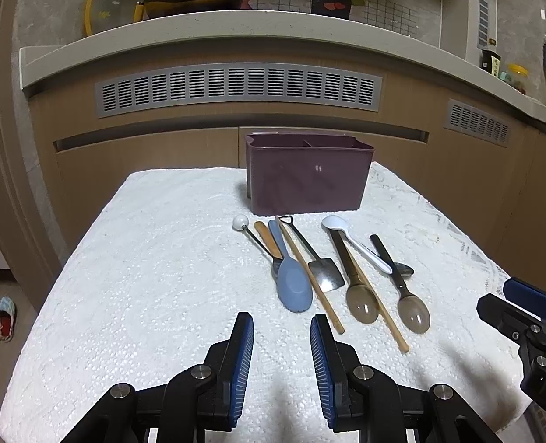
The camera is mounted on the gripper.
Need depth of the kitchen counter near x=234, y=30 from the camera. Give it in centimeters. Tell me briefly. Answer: Maybe 41.5 cm.
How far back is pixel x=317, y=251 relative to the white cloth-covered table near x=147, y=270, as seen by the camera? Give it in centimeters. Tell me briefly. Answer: It's 4.7 cm farther away.
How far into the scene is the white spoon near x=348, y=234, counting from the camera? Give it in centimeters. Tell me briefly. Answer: 36.2 cm, roughly.
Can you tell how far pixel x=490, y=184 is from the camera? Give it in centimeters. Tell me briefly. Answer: Roughly 65.9 cm.
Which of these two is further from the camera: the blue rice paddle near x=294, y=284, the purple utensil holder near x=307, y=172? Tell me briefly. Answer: I'd go with the purple utensil holder.
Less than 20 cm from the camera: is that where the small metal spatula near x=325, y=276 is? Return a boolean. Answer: false
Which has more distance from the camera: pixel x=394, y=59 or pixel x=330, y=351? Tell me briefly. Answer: Pixel x=394, y=59 lies farther out.
